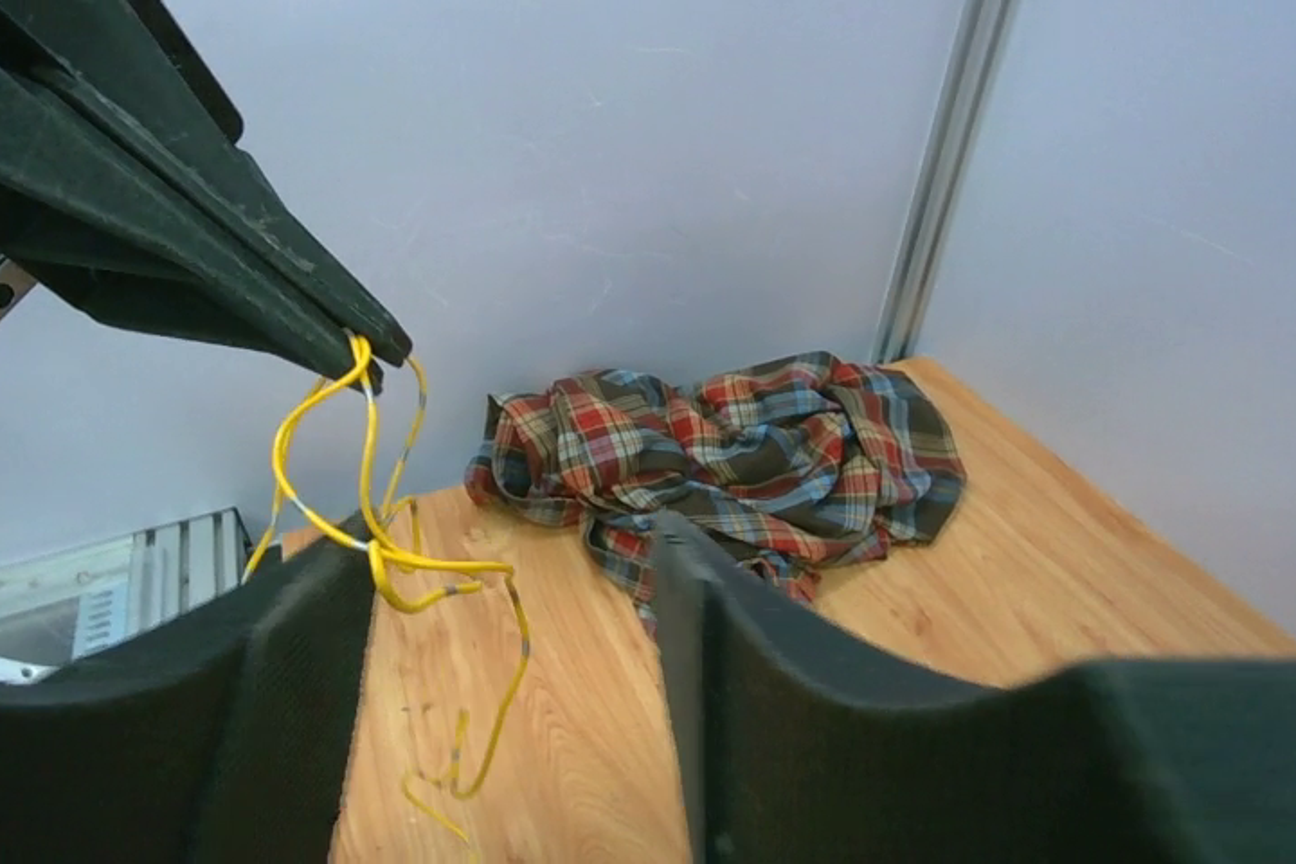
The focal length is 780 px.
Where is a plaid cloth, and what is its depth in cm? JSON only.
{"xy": [796, 450], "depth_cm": 63.4}
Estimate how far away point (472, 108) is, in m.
0.582
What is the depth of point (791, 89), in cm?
65.7
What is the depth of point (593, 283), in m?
0.708
